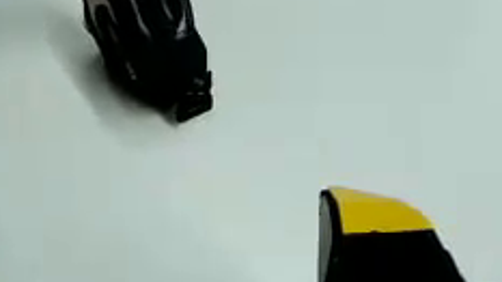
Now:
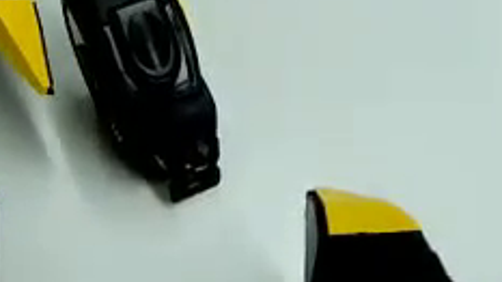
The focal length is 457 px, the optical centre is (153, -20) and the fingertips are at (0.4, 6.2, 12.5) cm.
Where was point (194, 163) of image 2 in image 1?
[194, 90]
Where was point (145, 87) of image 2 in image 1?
[157, 33]
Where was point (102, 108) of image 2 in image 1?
[114, 61]
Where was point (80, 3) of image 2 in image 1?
out of view
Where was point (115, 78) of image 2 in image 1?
[133, 28]
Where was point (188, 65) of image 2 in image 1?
[186, 18]
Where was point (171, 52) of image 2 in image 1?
[176, 6]
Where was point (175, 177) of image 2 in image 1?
[180, 103]
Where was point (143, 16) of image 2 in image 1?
out of view
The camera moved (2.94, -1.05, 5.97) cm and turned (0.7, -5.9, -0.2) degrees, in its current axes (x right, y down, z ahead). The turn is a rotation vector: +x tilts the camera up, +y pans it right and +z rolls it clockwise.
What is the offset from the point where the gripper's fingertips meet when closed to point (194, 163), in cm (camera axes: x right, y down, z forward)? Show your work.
Match in image 1: (194, 90)
Lens distortion: too large to triangulate
Estimated depth ≈ 17.4 cm
Right of the camera ≈ 1.7 cm
Down from the camera ≈ 7.4 cm
Offset = (right, down, depth) - fingertips = (1.7, 7.4, 17.4) - (0.4, 6.2, 12.5) = (1.3, 1.2, 4.9) cm
Would the fingertips close on that exact spot? no
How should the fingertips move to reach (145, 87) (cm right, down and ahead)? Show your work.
Match in image 1: (157, 33)
Lens distortion: small
Without the rotation = (157, 33) rotated by (-0.7, 5.9, 0.2) degrees = (204, 39)
Shift in x = 204 - 145 = 59 px
Pixels from centre = 204 - 153 = 51 px
Depth = (focal length × move right - pixels from centre × move ahead) / shift = (457 × 2.94 - 51 × 5.97) / 59 = (1343.58 - 304.47) / 59 = 1039.11 / 59 = 17.6 cm
Right of the camera = (x - centre x) × depth / focal length = (145 - 153) × 17.6 / 457 = -0.3 cm
Down from the camera = (y - centre y) × depth / focal length = (87 - (-20)) × 17.6 / 457 = 4.1 cm
Offset = (right, down, depth) - fingertips = (-0.3, 4.1, 17.6) - (0.4, 6.2, 12.5) = (-0.7, -2.1, 5.1) cm
Would the fingertips close on that exact spot? no
